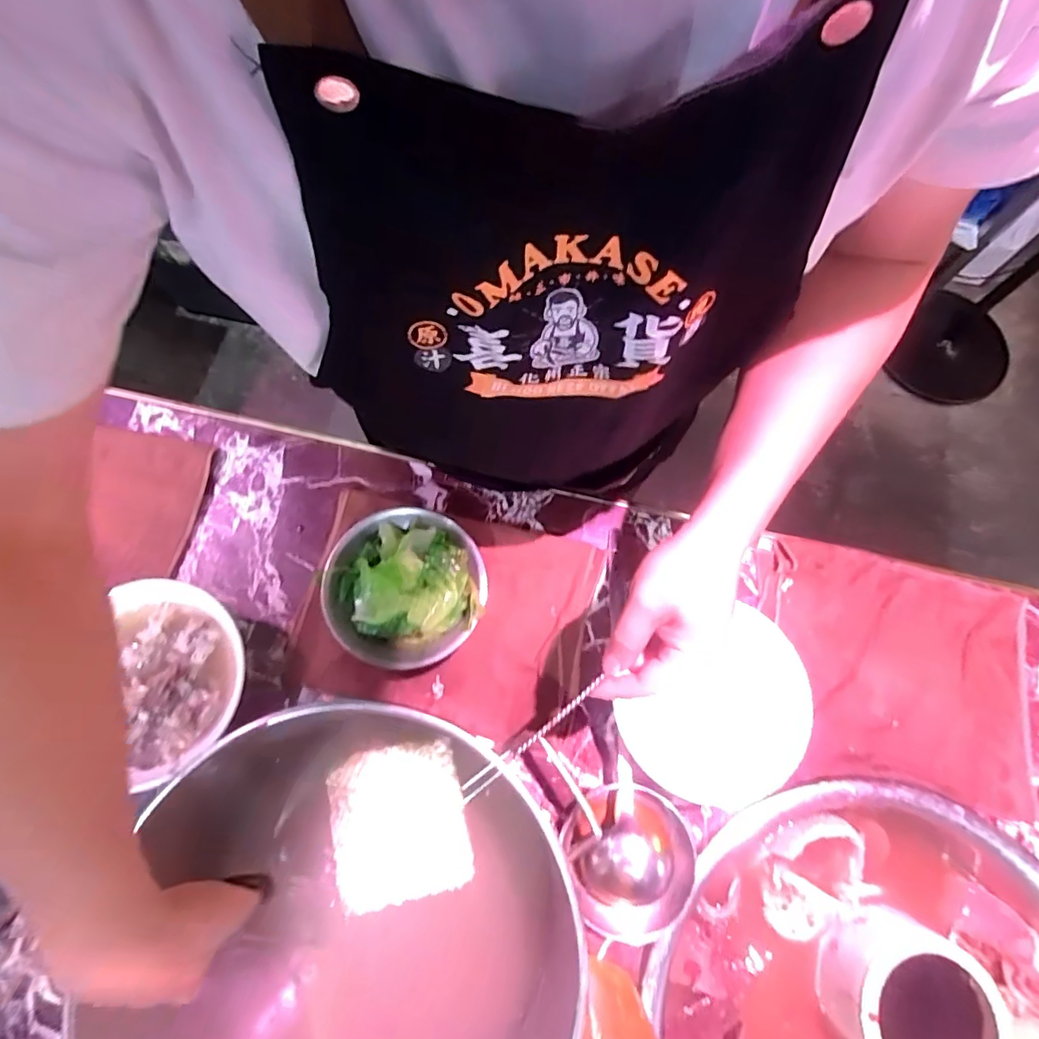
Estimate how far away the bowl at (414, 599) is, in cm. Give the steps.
Edge pixels: (320, 588), (488, 588)
Physical size ≈ 16.4 cm
Size in pixels = 488 - 320 = 168 px
Focal length ≈ 560 px
Depth = focal length × physical size / size in pixels = 560 × 16.4 / 168 = 54.7 cm
